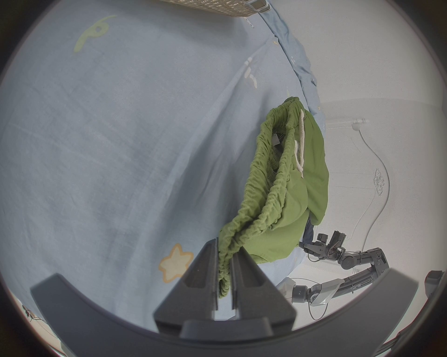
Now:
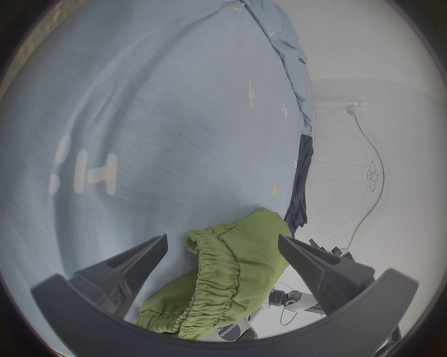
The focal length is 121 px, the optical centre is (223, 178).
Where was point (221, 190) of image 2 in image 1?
hidden
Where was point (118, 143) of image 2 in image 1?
[255, 77]
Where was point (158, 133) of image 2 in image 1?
[264, 84]
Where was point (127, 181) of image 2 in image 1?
[257, 91]
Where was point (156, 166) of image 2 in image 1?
[264, 94]
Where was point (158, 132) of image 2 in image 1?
[264, 84]
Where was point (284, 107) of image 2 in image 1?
hidden
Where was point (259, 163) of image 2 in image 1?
hidden
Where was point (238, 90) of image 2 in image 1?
[283, 87]
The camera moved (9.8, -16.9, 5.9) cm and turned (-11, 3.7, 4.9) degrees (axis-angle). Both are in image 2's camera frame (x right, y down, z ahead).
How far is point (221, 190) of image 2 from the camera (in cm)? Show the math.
Match in image 1: hidden, so can't triangulate
Depth by eye ≈ 14.9 cm
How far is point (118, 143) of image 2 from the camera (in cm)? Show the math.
Match in image 1: (255, 77)
Lens distortion: too large to triangulate
Depth by eye ≈ 6.3 cm
